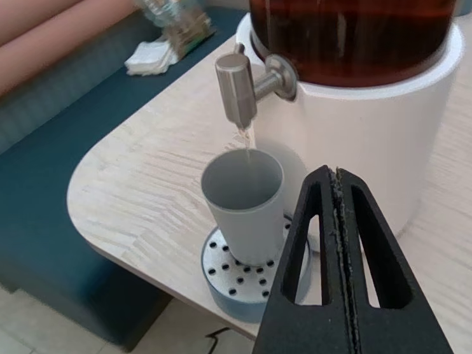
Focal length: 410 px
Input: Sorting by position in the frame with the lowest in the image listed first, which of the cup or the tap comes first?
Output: The cup
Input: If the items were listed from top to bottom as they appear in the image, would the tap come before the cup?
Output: Yes
